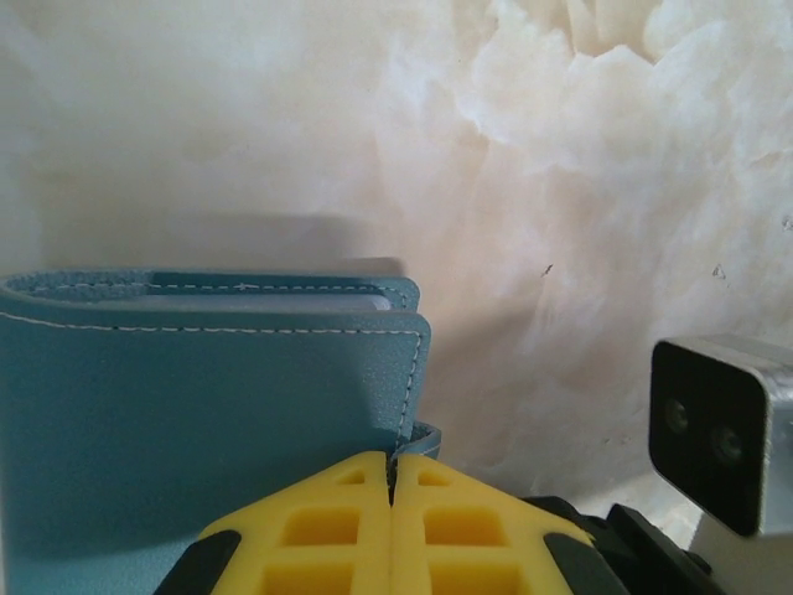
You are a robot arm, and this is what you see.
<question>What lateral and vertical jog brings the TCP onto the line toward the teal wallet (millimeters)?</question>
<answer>left: 36 mm, then up: 24 mm</answer>
